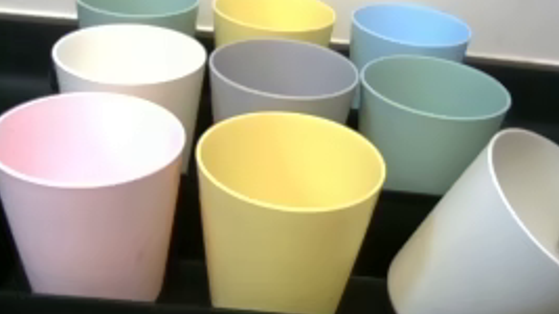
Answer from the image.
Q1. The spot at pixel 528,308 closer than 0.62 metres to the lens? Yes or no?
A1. yes

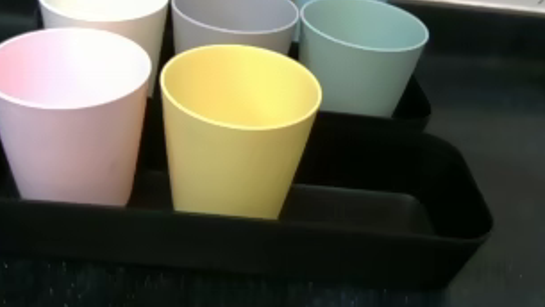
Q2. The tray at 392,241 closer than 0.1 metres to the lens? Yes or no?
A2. no

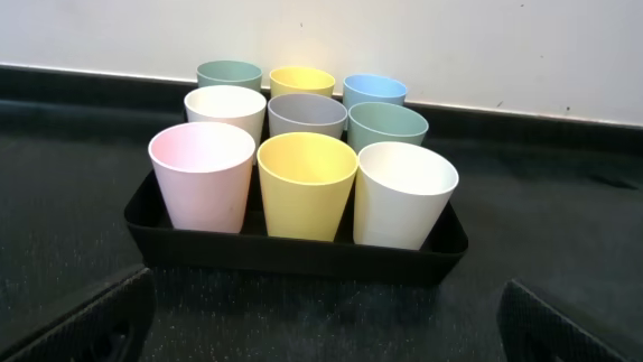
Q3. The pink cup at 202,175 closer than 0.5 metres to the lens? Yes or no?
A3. yes

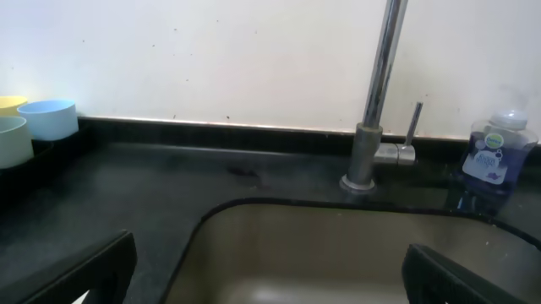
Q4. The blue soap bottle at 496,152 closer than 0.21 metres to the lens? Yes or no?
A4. no

